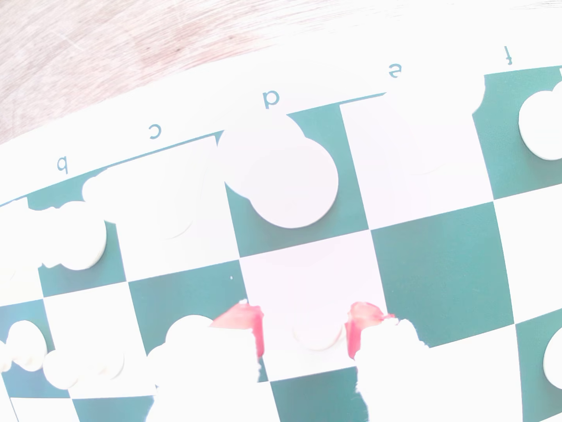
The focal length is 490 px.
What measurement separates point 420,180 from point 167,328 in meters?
0.087

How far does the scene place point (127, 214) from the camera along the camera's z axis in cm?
14.4

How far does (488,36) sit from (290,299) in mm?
102

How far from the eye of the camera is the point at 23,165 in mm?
151

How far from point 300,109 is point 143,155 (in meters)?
0.050

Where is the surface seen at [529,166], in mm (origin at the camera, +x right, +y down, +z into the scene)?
(73, -14, 127)

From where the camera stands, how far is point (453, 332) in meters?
0.128

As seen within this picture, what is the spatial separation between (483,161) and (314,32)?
64mm

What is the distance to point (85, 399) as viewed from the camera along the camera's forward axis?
144 millimetres

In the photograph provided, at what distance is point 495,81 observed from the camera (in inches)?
5.08

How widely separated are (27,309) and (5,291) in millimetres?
14

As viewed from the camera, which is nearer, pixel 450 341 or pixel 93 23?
pixel 450 341

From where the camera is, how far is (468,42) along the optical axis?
5.15 inches

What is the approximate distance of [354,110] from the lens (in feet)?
0.443

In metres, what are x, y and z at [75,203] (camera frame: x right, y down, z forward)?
(-0.066, -0.003, 0.142)

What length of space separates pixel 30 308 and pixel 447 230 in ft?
0.469

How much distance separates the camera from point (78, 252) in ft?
0.460

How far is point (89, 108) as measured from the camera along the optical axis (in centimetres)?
14.8

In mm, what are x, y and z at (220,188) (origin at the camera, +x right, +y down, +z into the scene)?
(-18, -7, 140)

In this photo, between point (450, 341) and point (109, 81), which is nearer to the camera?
point (450, 341)

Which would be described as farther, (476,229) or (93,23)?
(93,23)
